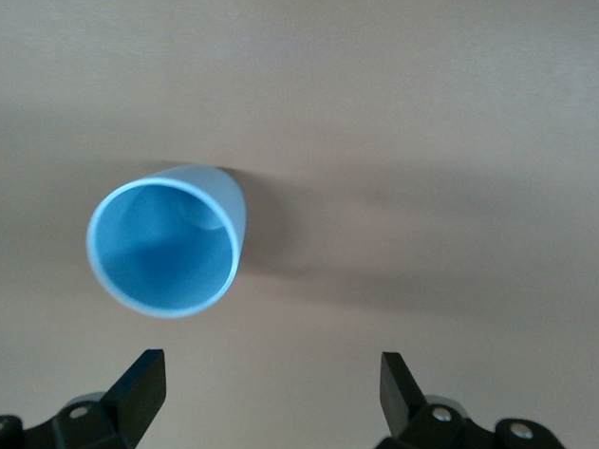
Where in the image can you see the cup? (170, 242)
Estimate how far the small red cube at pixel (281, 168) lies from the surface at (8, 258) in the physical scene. small red cube not visible
